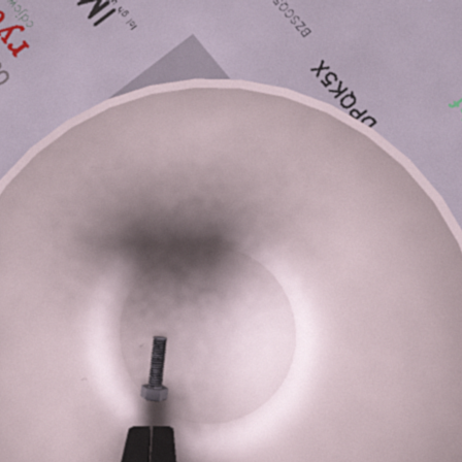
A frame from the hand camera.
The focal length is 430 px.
Would the gripper still be short of the bowl @ x=248, y=294 after advancing 100 mm in the direction it points?
no

find the forward offset of the bolt @ x=156, y=372 from the fingertips along the gripper's axis
Report lengths in mm.
roughly 38 mm

How far must I translate sideways so my jaws align with the bowl @ x=248, y=294 in mm?
right by 37 mm

How far is it from the fingertips to the point at x=80, y=118 in mm?
roughly 105 mm

How far off are the gripper fingertips from the point at x=91, y=277 in mm?
roughly 71 mm

In the wrist view, how should the gripper be shifted to sit in line with the point at x=342, y=190 in mm?
right by 70 mm; up by 57 mm

Measure how far the bowl @ x=248, y=294 sits above or below the gripper's centerline in the wrist view. Report lengths in mm.
up by 14 mm

Robot self-check: advance 30 mm in gripper direction; still short of the point at x=342, y=190?
yes

